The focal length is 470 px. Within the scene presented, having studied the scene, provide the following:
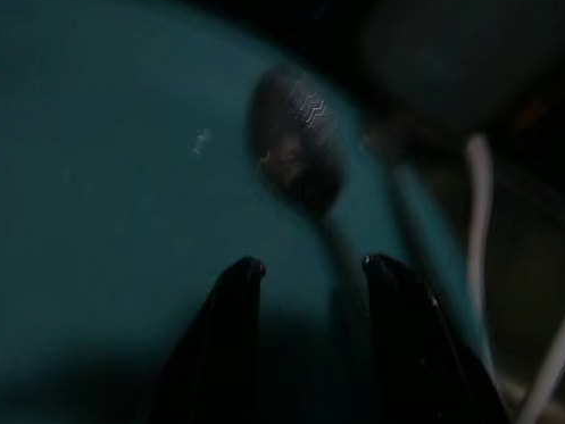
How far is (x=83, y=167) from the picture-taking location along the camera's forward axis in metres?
0.14

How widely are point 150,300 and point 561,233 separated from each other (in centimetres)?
34.9

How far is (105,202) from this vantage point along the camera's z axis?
0.447ft

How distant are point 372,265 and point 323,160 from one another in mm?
75

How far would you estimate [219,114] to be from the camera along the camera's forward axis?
0.16 m

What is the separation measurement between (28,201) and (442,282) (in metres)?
0.12

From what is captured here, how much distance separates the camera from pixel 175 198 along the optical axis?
0.15 metres

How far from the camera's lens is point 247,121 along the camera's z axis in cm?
17.2

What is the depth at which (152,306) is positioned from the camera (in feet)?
0.41

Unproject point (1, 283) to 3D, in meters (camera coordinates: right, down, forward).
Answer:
(-0.069, 0.018, 0.113)

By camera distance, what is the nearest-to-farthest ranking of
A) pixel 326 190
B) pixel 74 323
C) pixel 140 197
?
pixel 74 323
pixel 140 197
pixel 326 190

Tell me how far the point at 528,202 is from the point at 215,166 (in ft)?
0.94

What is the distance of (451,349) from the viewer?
8.0 centimetres

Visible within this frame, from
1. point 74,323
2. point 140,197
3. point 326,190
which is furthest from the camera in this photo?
point 326,190

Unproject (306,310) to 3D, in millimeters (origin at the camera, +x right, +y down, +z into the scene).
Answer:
(7, 29, 134)

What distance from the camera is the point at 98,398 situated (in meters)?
0.11

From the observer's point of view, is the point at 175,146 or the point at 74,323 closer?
the point at 74,323

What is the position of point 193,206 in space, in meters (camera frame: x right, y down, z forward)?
(-0.028, -0.002, 0.146)

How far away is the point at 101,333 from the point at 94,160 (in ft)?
0.18

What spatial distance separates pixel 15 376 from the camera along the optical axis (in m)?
0.10

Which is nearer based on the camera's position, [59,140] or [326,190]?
[59,140]

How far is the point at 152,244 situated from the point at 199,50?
7.6 centimetres

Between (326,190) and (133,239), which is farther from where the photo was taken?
(326,190)
